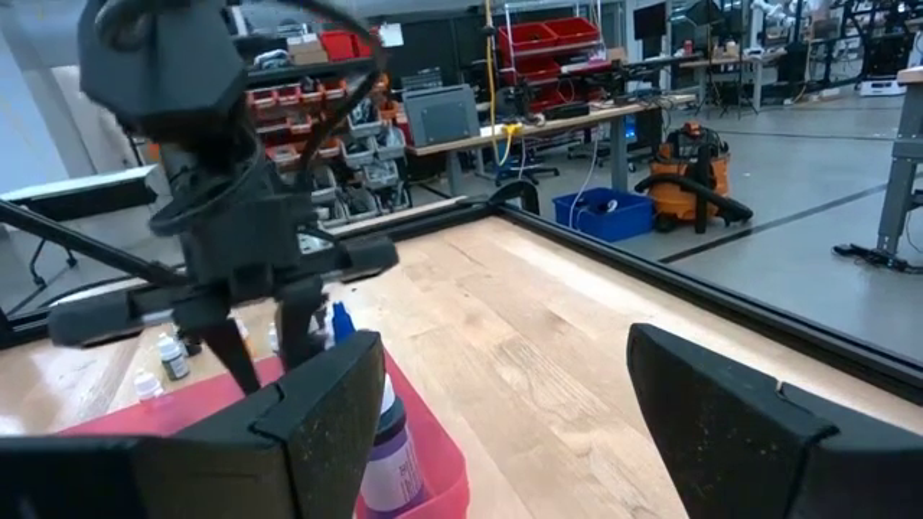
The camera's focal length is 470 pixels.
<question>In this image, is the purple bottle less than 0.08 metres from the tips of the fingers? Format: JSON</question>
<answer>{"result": false}</answer>
